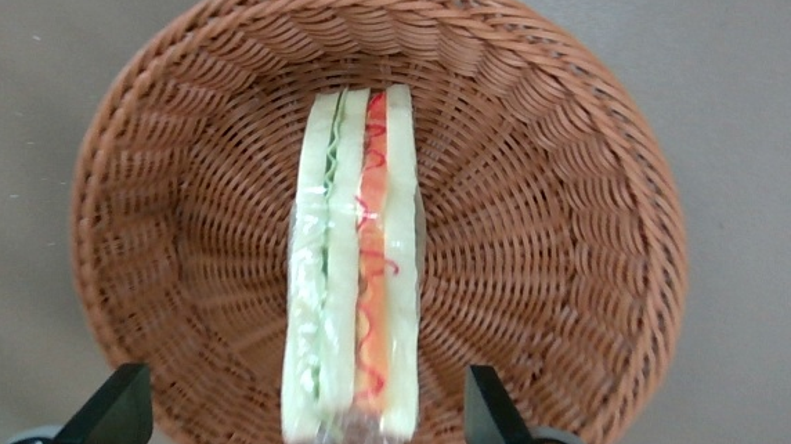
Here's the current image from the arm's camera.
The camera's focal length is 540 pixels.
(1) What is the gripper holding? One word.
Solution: Nothing
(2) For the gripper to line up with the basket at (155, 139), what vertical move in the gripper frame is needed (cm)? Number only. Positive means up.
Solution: +6.5
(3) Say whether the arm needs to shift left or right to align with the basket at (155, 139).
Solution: left
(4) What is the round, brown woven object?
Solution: It is a wicker-style basket.
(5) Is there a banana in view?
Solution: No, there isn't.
